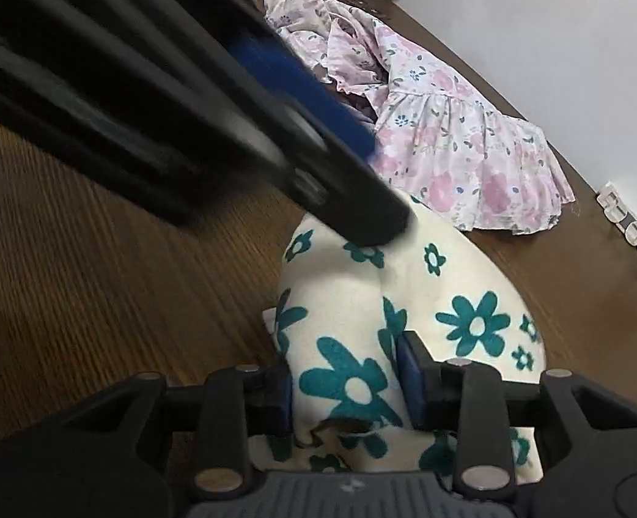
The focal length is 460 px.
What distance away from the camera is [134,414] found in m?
0.075

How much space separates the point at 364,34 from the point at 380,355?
320mm

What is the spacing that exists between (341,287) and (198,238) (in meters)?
0.121

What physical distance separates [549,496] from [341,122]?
0.409 feet

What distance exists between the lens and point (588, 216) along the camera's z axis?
19.23 inches

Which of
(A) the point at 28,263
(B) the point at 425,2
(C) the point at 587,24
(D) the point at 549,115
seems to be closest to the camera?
(A) the point at 28,263

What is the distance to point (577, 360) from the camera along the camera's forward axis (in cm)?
30.6

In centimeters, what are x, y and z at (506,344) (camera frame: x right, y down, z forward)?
(7.0, 3.3, 16.0)

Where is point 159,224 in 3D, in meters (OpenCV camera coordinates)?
(-0.083, -0.018, 0.231)

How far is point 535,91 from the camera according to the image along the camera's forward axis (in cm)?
59.9

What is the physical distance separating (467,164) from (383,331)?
22.9 centimetres

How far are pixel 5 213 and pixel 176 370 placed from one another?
121 mm

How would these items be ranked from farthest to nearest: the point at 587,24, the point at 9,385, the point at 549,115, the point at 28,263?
the point at 549,115, the point at 587,24, the point at 28,263, the point at 9,385

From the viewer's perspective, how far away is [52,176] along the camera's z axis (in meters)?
0.219

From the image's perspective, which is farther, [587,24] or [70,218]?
[587,24]

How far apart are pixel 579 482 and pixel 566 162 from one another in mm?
629

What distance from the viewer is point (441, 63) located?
34.6 centimetres

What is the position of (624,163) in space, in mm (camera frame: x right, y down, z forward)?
(422, -129, 524)

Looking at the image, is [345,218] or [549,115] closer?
[345,218]

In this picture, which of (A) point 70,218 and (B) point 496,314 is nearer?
(B) point 496,314

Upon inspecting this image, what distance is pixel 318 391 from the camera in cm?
11.4

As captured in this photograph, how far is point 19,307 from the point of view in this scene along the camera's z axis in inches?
6.76

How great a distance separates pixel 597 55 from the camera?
20.09 inches
